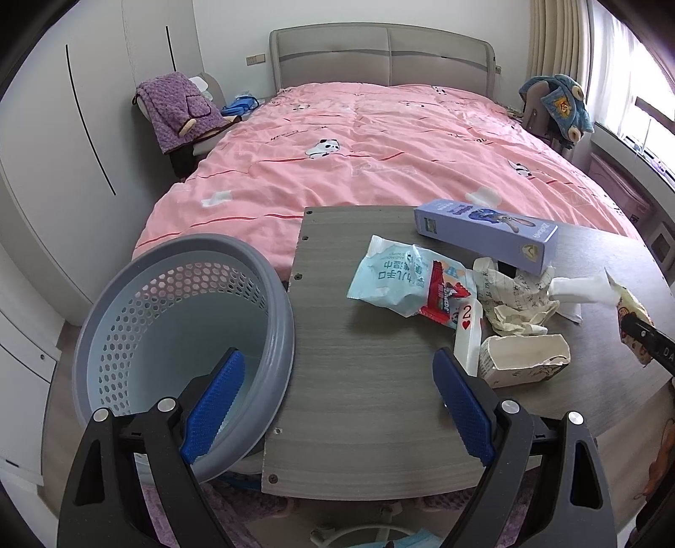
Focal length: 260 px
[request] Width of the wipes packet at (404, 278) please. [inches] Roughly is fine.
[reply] About 2 in.
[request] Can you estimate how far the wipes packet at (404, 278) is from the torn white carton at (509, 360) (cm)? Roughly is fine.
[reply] About 11 cm.
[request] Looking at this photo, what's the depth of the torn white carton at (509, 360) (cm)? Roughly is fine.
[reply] About 15 cm.
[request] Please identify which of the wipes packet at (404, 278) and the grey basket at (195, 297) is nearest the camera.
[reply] The wipes packet.
